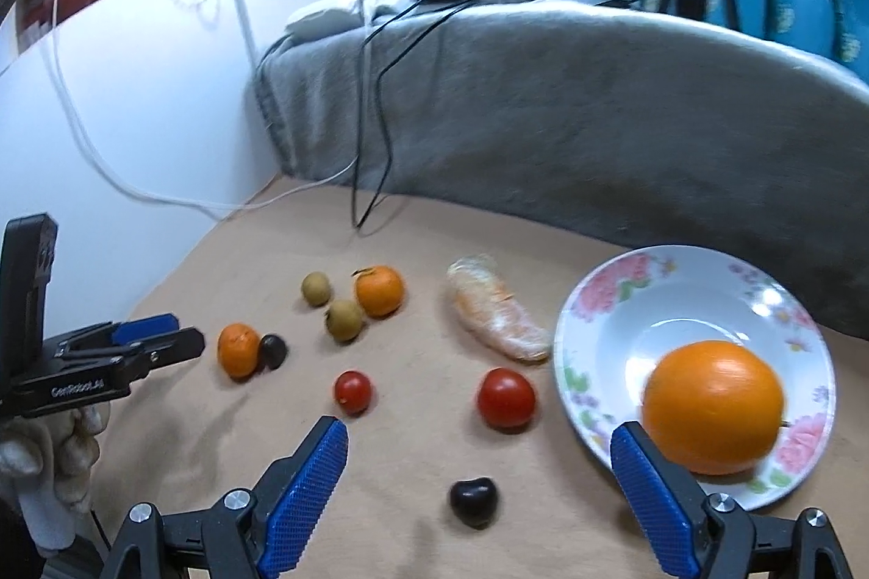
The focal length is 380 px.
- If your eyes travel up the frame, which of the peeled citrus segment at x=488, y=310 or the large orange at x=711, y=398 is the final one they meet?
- The peeled citrus segment
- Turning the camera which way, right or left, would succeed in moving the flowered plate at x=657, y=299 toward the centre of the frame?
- Right
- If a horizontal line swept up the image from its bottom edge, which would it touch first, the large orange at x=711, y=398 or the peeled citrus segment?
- The large orange
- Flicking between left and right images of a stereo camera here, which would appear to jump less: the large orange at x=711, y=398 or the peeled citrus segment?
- The peeled citrus segment
